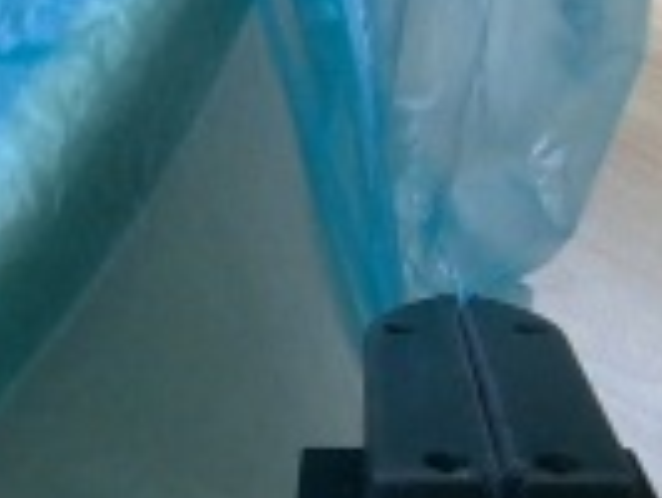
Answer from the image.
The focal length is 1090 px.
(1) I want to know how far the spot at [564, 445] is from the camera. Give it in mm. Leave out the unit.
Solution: 82
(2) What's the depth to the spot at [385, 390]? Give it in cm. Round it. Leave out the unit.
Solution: 9
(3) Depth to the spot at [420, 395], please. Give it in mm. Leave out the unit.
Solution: 91
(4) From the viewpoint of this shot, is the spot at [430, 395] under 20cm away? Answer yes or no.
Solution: yes
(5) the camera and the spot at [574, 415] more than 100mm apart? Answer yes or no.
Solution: no
